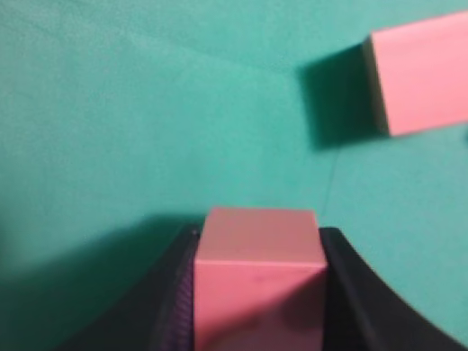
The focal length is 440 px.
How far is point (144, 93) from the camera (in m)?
0.164
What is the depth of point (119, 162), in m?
0.168
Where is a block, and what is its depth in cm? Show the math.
Pixel: (260, 269)
Endpoints: (194, 283), (324, 283)
Size in the image = 324 − 194 = 130 px
True size ≈ 2.9 cm
Depth = focal length × true size / size in the image = 440 × 2.9 / 130 = 9.8 cm
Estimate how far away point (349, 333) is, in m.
0.086
